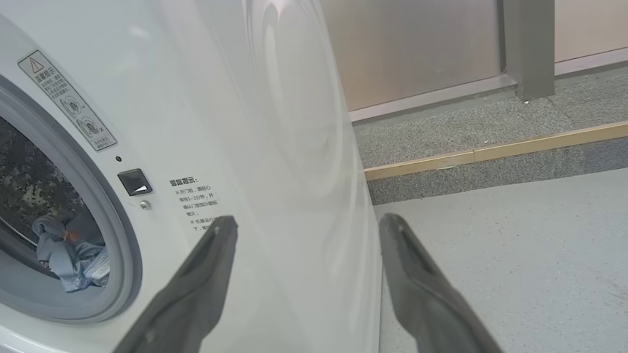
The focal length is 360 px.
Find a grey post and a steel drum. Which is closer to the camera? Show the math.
Grey post: pixel (525, 0), depth ≈ 91.3 cm
Steel drum: pixel (5, 167), depth ≈ 48.1 cm
Comparison: 48.1 < 91.3
Closer to the camera: steel drum
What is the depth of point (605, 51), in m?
1.020
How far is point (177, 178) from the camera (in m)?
0.262
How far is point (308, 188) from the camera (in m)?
0.393
